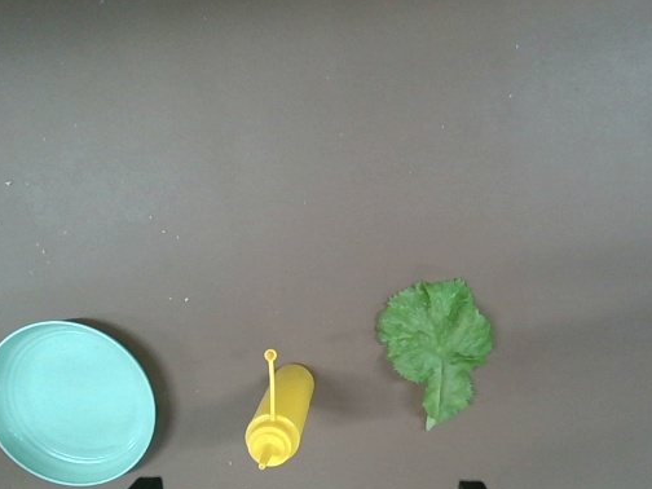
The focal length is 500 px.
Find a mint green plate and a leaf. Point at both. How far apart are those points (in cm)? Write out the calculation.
Mint green plate: pixel (67, 401), depth: about 57.7 cm
Leaf: pixel (432, 330), depth: about 54.4 cm
Offset across the image: about 42.5 cm
Depth offset = 57.7 - 54.4 = 3.3 cm
Total distance = sqrt(offset across the image^2 + depth offset^2) = sqrt(42.5^2 + 3.3^2) = 42.6 cm
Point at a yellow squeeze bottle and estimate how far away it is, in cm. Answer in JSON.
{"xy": [274, 430], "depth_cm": 28.7}
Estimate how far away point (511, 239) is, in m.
0.527
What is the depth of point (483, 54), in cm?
48.9
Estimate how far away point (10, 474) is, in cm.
60.7
